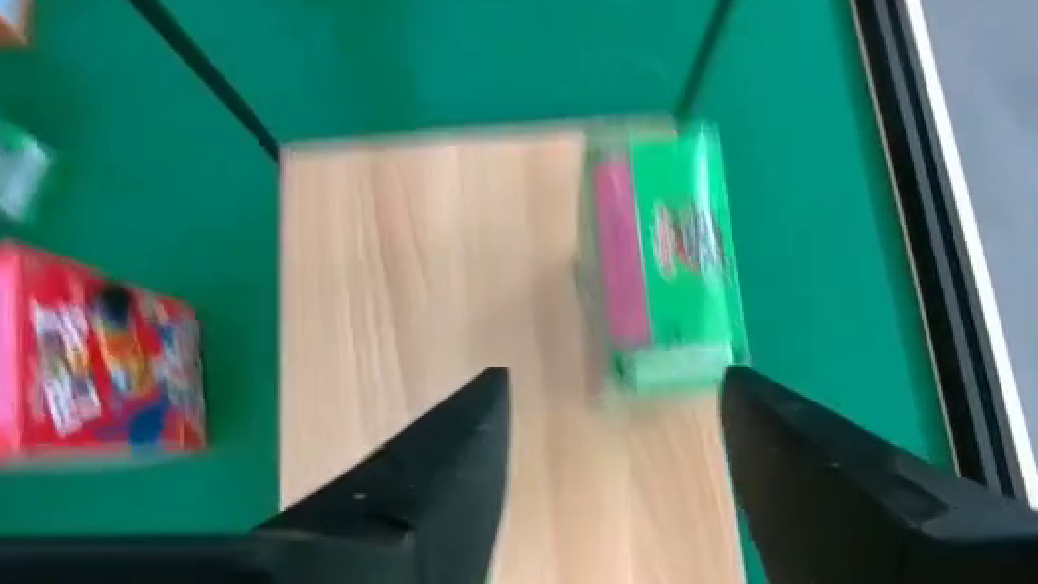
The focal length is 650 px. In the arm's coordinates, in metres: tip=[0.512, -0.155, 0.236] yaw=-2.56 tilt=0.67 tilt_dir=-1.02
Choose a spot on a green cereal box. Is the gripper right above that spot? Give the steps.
Green cereal box: at (660, 283)
Where the gripper would land: (583, 464)
Error right in the picture ≈ 0.014 m
Error up in the picture ≈ 0.040 m
Picture right, in the arm's axes = (cos(yaw), sin(yaw)) = (cos(-2.56), sin(-2.56)) = (-0.836, -0.549)
Picture up, in the arm's axes = (-sin(yaw), cos(yaw)) = (0.549, -0.836)
Move = error right · picture right + error up · picture up = 0.014 · (-0.836, -0.549) + 0.040 · (0.549, -0.836) = (0.010, -0.041) m
Goal = tip + move = (0.512, -0.155) + (0.010, -0.041) = (0.522, -0.196) m
Length of the move = √(0.010² + (-0.041)²) = 0.042 m
Lined up (within 0.02 m)? 0.042 ≥ 0.02, so no
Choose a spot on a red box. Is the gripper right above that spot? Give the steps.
Red box: at (72, 352)
Where the gripper would land: (583, 464)
Error right in the picture ≈ -0.192 m
Error up in the picture ≈ 0.034 m
Picture right, in the arm's axes = (cos(yaw), sin(yaw)) = (cos(-2.56), sin(-2.56)) = (-0.836, -0.549)
Picture up, in the arm's axes = (-sin(yaw), cos(yaw)) = (0.549, -0.836)
Move = error right · picture right + error up · picture up = -0.192 · (-0.836, -0.549) + 0.034 · (0.549, -0.836) = (0.179, 0.077) m
Goal = tip + move = (0.512, -0.155) + (0.179, 0.077) = (0.691, -0.078) m
Length of the move = √(0.179² + 0.077²) = 0.195 m
Lined up (within 0.02 m)? 0.195 ≥ 0.02, so no
